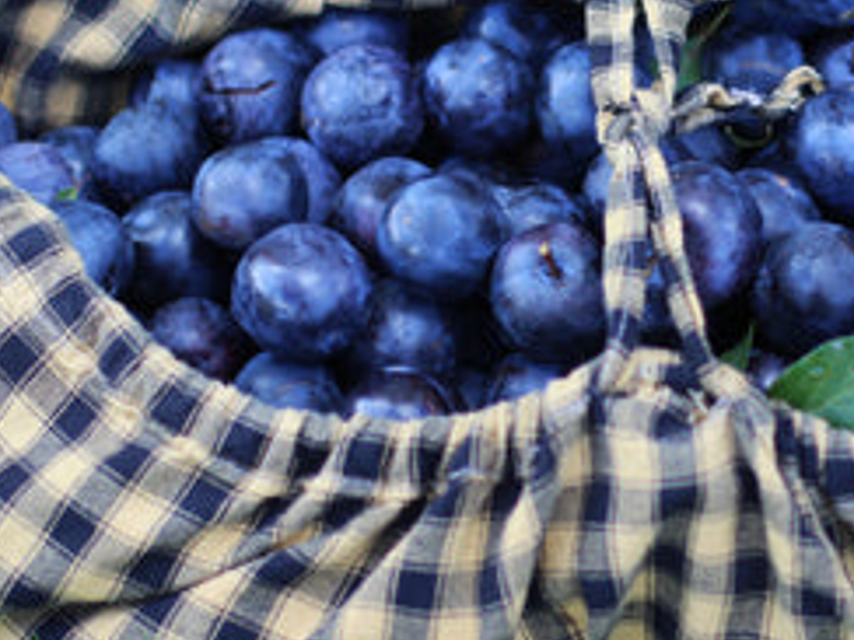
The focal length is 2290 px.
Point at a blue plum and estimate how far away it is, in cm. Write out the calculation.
Pixel: (302, 292)
Opposite edges: (239, 260), (362, 323)
Apparent size = √((362 - 239)² + (323 - 260)²) = 138 px
True size ≈ 3.2 cm
Depth = focal length · true size / apparent size = 2290 · 3.2 / 138 = 53.1 cm
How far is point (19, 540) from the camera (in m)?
0.507
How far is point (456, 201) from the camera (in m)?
0.542
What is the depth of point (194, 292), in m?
0.579
